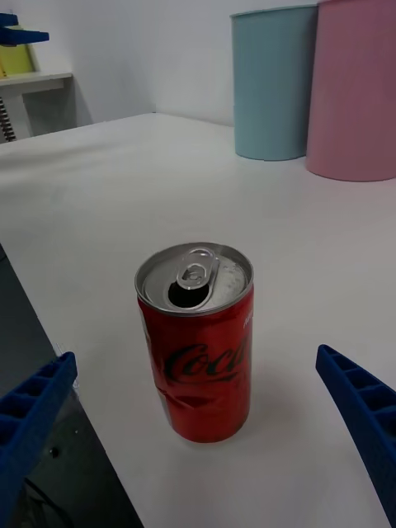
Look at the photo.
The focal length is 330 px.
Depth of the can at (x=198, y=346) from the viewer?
Approximately 13.2 cm.
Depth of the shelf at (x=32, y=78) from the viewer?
Approximately 148.1 cm.
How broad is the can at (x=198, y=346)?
Approximately 4.9 cm.
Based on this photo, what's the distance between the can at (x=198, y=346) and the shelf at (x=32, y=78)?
Approximately 178.8 cm.
